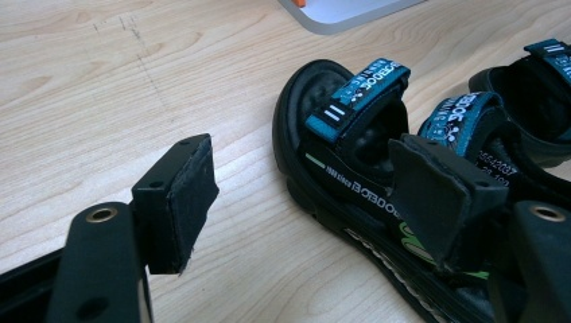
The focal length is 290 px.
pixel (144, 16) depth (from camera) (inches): 10.0
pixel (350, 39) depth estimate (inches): 10.6
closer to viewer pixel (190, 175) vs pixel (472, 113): pixel (190, 175)
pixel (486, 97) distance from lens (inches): 5.2
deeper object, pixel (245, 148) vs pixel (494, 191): pixel (245, 148)
